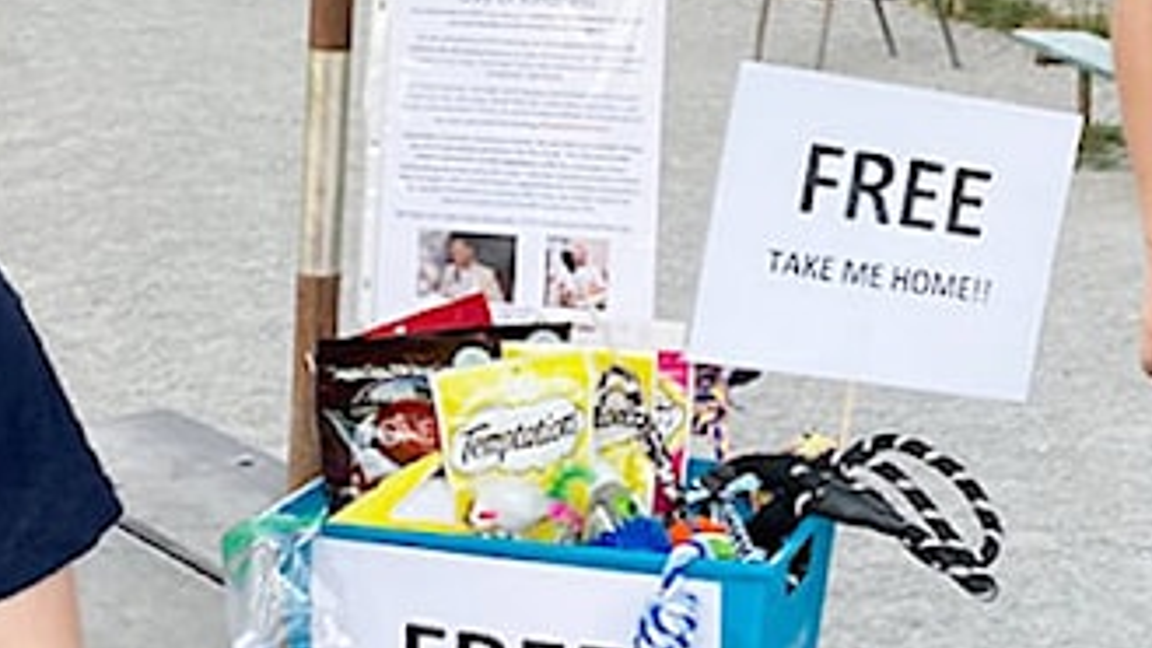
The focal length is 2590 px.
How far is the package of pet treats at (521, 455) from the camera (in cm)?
192.0
